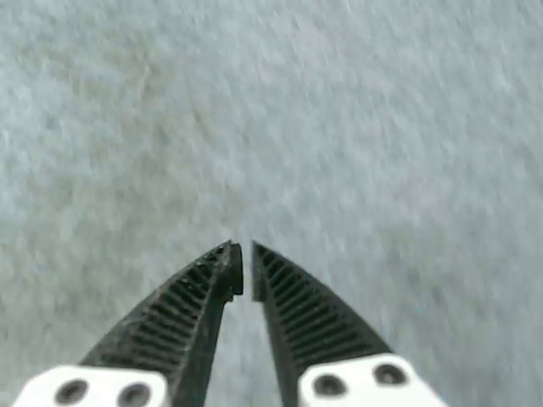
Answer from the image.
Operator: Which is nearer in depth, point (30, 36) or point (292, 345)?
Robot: point (292, 345)
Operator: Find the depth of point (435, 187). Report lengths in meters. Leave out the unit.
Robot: 0.289
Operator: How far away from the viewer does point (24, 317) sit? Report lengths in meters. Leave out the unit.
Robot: 0.253
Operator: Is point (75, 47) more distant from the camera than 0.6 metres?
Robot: No
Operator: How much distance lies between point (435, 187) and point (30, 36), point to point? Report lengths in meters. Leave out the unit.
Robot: 0.311
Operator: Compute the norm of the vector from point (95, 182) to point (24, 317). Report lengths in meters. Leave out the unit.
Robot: 0.099
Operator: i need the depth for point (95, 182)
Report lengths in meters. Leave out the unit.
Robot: 0.265
